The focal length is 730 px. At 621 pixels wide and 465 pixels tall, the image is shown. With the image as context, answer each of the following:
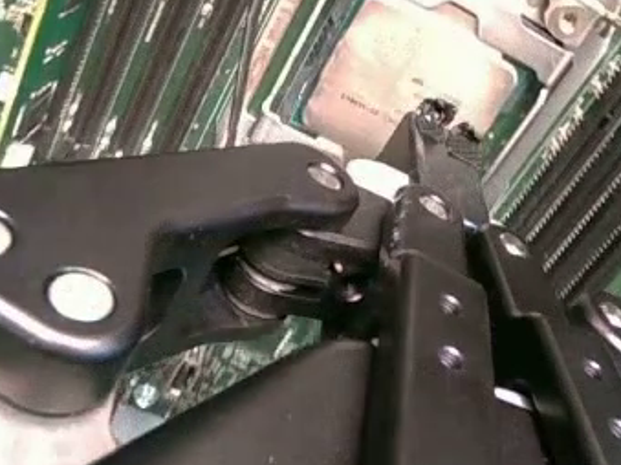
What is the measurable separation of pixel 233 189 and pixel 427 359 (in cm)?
3.6

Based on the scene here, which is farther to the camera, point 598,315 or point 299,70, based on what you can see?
point 299,70

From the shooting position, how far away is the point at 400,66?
0.170 meters

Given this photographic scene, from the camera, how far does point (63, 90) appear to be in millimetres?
183

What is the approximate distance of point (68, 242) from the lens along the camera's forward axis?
0.078m

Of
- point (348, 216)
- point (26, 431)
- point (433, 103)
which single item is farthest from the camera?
point (433, 103)

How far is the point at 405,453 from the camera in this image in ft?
0.220

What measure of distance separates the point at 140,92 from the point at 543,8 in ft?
0.330

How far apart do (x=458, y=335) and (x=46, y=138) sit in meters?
0.136

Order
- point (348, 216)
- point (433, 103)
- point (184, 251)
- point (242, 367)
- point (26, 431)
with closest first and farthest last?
point (26, 431)
point (184, 251)
point (348, 216)
point (433, 103)
point (242, 367)

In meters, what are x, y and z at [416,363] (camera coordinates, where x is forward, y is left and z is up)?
(0.079, -0.012, -0.014)

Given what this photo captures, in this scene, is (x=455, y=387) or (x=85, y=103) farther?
(x=85, y=103)

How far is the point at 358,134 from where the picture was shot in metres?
0.180

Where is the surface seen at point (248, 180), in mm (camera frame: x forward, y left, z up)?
(103, 9, 7)

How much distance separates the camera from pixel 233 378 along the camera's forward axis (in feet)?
0.783

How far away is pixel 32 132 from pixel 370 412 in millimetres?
135

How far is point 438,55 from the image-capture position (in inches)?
6.60

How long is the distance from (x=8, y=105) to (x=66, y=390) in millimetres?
103

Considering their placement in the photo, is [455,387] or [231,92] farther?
[231,92]

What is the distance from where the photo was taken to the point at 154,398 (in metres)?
0.246

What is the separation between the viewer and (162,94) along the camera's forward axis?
0.185 m

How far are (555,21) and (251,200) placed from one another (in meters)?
0.099

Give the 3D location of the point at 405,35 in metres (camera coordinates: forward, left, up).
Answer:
(0.166, -0.022, 0.046)
